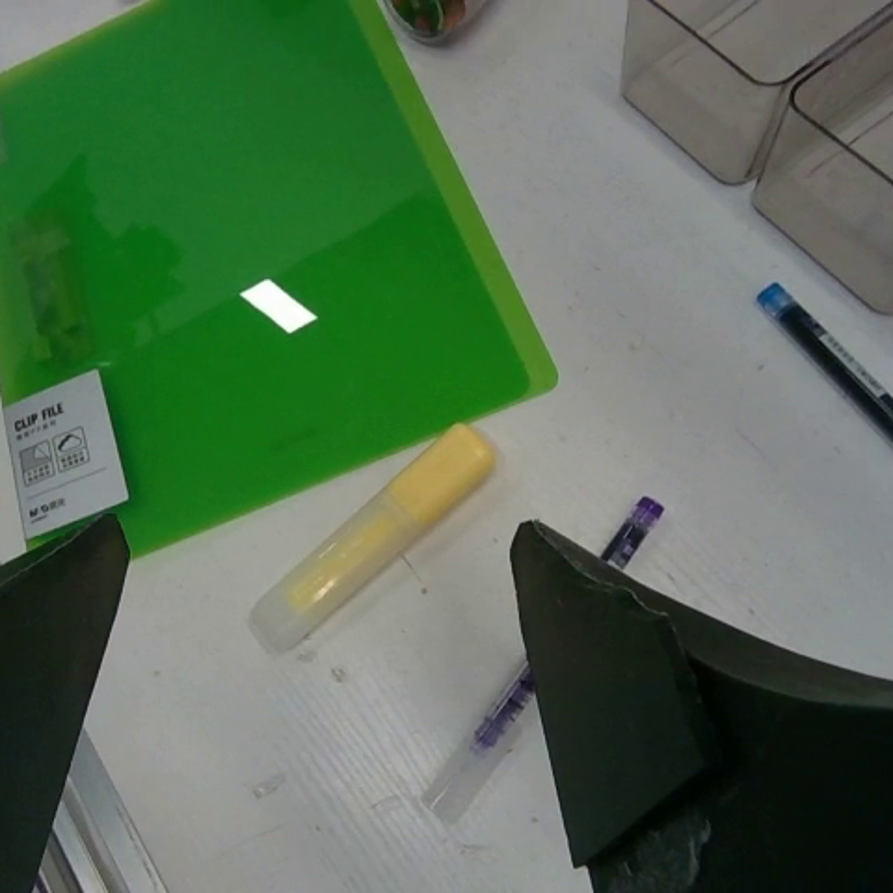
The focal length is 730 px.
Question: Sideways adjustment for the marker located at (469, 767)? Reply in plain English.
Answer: Laterally, the marker located at (469, 767) lies away from the gripper tips by 2 in right.

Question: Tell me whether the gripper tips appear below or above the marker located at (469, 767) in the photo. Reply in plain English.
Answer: In the photo, the gripper tips are above the marker located at (469, 767).

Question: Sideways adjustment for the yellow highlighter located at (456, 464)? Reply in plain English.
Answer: Laterally, the yellow highlighter lies away from the gripper tips by 2 in right.

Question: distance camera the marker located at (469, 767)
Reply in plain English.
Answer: Looking through the camera, the marker located at (469, 767) is about 11 in away.

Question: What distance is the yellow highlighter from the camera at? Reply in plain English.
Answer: The yellow highlighter lies at roughly 11 in from the camera.

